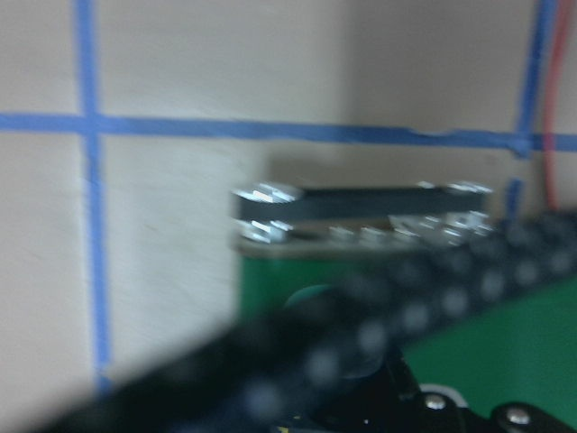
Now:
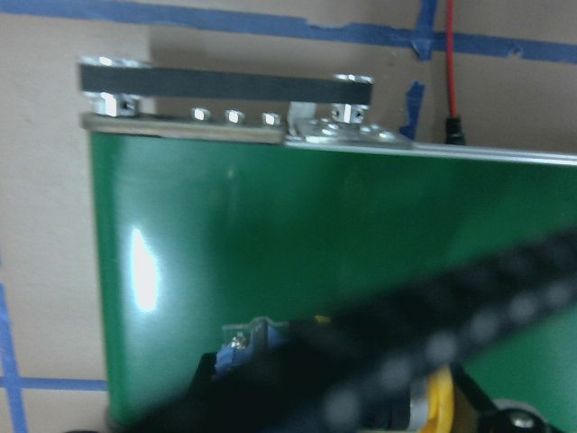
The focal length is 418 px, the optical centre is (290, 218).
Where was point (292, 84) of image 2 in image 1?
[418, 200]
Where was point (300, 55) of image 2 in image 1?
[404, 160]
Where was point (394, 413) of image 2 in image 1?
on the gripper
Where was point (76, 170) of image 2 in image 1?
[192, 271]
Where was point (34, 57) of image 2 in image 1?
[162, 172]
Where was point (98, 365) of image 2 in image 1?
out of view
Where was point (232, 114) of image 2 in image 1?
[369, 233]
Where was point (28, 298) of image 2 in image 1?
hidden
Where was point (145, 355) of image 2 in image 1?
out of view
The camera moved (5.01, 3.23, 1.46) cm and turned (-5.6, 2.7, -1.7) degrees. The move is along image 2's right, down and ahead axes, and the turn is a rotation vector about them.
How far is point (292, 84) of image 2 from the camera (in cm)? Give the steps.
Match in image 1: (418, 200)
Lens distortion: small
With the camera's turn undone = (418, 200) rotated by (5.6, -2.7, 1.7) degrees = (399, 163)
Disparity in x = 399 - 292 = 107 px
Pixels from centre = 399 - 290 = 109 px
Depth = (focal length * move right - pixels from centre * move ahead) / disparity = (418 * 5.01 - 109 * 1.46) / 107 = (2094.18 - 159.14) / 107 = 1935.04 / 107 = 18.1 cm
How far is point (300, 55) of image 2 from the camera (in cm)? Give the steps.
Match in image 1: (404, 160)
Lens distortion: small
With the camera's turn undone = (404, 160) rotated by (5.6, -2.7, 1.7) degrees = (387, 122)
Disparity in x = 387 - 300 = 87 px
Pixels from centre = 387 - 290 = 97 px
Depth = (focal length * move right - pixels from centre * move ahead) / disparity = (418 * 5.01 - 97 * 1.46) / 87 = (2094.18 - 141.62) / 87 = 1952.56 / 87 = 22.4 cm
